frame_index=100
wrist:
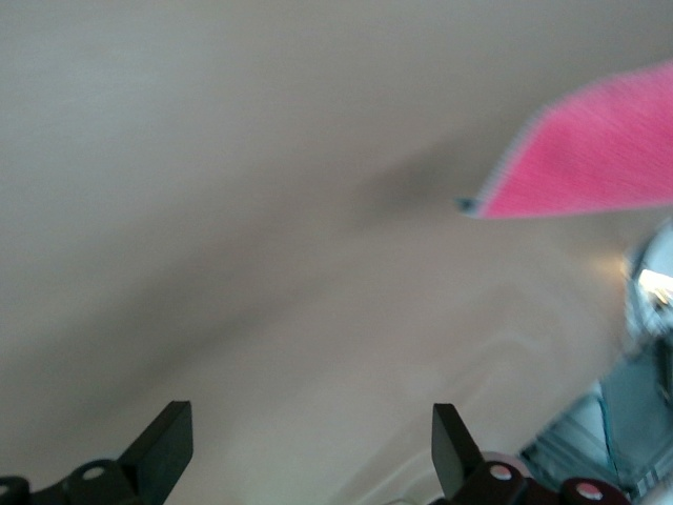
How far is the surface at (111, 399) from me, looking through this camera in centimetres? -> About 46.7 centimetres
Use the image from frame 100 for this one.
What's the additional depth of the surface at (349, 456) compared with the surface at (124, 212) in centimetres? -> About 21.3 centimetres
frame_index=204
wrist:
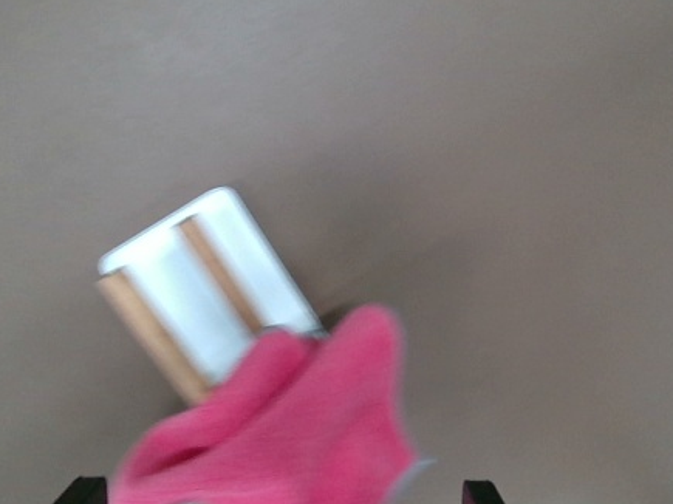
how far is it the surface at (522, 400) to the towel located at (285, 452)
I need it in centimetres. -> About 26.0 centimetres
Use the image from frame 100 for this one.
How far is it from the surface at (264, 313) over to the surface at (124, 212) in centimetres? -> About 20.2 centimetres
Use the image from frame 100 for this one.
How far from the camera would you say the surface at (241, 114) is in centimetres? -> About 45.6 centimetres
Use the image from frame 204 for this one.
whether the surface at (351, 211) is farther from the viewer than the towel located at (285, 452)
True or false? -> True
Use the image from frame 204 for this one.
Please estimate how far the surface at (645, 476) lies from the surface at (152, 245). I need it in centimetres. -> About 47.9 centimetres
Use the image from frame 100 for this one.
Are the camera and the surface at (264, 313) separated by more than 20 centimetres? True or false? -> True
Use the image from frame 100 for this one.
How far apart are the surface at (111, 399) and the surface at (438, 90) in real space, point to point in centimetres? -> About 56.6 centimetres
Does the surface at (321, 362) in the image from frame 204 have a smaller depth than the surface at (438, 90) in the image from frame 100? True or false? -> True
